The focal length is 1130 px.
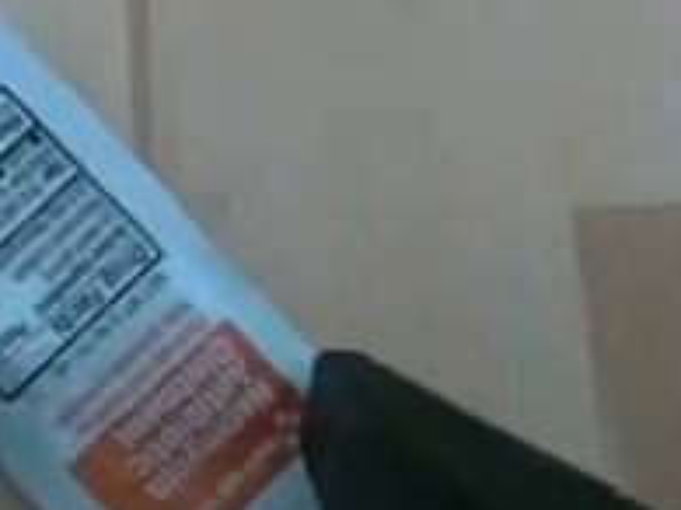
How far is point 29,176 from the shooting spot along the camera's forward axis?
10.1 centimetres

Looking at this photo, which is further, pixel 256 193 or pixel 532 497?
pixel 256 193

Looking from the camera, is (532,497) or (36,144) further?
(36,144)

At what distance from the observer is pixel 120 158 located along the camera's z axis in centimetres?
10.3

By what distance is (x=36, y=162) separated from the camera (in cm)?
10.1

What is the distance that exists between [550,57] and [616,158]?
1.1 centimetres

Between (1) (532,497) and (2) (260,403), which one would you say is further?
(2) (260,403)

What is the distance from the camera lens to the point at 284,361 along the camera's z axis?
101 millimetres

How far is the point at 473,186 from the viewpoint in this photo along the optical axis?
0.343ft

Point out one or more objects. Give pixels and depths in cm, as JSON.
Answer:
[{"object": "single white-and-orange packet", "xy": [82, 326], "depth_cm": 9.9}]

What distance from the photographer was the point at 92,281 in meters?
0.100

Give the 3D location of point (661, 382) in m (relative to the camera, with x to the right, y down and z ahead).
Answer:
(0.025, 0.010, 0.103)

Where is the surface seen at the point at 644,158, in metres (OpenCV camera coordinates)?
(0.025, -0.008, 0.107)

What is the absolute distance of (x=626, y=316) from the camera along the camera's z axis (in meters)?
0.103

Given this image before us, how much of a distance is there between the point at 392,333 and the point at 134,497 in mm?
26

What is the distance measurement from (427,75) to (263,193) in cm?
1.9

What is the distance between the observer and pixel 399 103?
10.6cm
